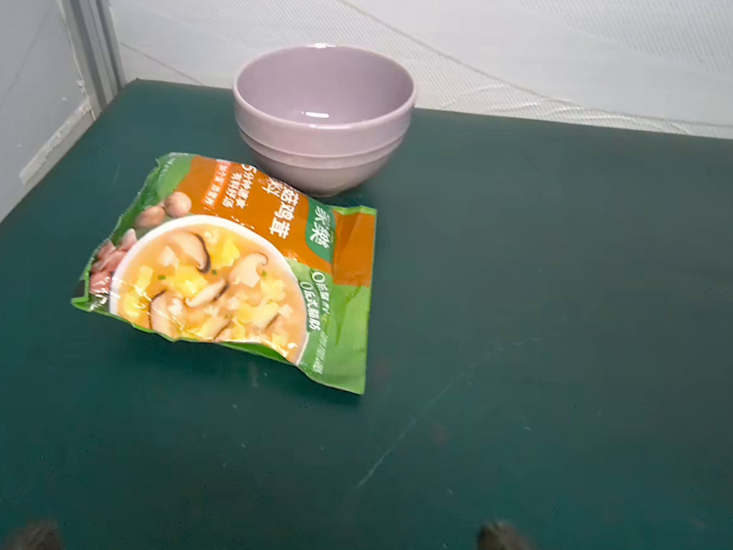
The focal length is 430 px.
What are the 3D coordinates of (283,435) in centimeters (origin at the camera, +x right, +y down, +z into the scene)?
(-4.2, 7.5, 20.9)

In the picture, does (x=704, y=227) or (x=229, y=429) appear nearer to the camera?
(x=229, y=429)

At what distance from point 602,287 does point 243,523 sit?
26.1 cm

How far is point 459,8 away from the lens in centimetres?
44.4

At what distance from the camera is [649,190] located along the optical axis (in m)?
0.42

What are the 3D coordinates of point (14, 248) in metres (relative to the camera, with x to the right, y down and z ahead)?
(-0.255, -0.019, 0.267)

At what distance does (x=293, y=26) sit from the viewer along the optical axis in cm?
44.4

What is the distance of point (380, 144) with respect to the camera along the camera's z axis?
0.29 meters

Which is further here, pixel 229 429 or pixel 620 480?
pixel 620 480

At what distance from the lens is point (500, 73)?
18.85 inches

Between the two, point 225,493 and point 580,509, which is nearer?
point 225,493

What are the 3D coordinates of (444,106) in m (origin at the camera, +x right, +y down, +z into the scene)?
(0.074, -0.165, 0.501)

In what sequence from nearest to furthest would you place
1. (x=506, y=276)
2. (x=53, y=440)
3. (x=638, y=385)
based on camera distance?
1. (x=53, y=440)
2. (x=638, y=385)
3. (x=506, y=276)

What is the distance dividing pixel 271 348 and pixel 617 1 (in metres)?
0.42

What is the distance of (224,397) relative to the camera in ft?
0.71

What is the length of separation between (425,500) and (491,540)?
11.8 cm

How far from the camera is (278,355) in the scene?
218 mm

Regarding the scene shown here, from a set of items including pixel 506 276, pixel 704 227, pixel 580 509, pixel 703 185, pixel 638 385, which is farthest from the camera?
pixel 703 185

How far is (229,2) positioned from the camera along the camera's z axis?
429 millimetres

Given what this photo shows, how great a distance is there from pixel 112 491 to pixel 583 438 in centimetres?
23.2

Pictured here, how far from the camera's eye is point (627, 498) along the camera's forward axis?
0.23 meters

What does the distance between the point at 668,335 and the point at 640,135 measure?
258 mm

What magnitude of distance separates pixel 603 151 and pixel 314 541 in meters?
0.42
